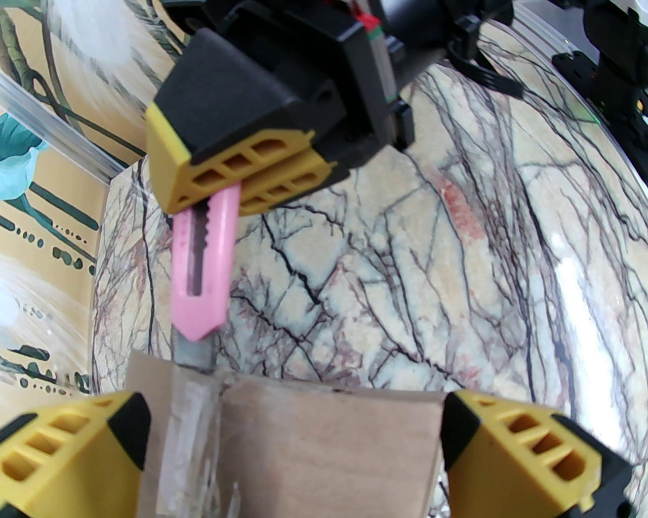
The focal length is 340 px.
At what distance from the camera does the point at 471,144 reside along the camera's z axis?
281 millimetres

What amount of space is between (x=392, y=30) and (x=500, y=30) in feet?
1.366

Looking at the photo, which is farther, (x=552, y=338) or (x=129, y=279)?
(x=129, y=279)

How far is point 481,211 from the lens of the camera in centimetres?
25.4

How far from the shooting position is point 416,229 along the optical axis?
0.275 meters

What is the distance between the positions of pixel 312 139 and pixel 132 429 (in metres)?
0.105

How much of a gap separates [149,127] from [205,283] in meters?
0.059

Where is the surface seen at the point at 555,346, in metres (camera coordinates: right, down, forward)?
(0.196, 0.074, 0.185)

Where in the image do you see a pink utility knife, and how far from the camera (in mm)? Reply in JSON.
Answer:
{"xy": [201, 272], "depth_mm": 124}

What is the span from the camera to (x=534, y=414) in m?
0.062

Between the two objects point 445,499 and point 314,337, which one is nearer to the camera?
point 445,499

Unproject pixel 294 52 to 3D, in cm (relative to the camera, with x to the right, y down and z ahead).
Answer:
(0.0, -6.0, 9.1)

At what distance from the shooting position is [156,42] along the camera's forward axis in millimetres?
405

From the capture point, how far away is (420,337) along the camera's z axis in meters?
0.239

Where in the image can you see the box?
[314, 445]

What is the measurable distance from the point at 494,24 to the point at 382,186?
332mm

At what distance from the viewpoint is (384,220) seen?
29.1 centimetres

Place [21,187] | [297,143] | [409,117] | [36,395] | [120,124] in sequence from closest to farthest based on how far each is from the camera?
[297,143] < [409,117] < [36,395] < [21,187] < [120,124]

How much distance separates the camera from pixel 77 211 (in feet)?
1.645
